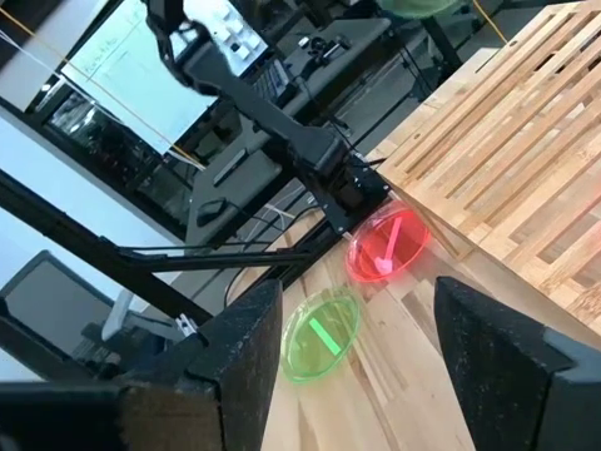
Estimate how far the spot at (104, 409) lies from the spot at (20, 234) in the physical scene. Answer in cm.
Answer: Around 338.1 centimeters
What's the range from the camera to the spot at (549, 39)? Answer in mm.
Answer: Around 380 millimeters
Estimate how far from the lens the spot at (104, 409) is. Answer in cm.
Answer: Around 3.6 centimeters
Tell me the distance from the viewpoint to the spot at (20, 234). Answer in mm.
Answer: Around 2843 millimeters
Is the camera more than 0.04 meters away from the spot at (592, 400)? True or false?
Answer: True
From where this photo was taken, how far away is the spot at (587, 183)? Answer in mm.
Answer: Around 246 millimeters
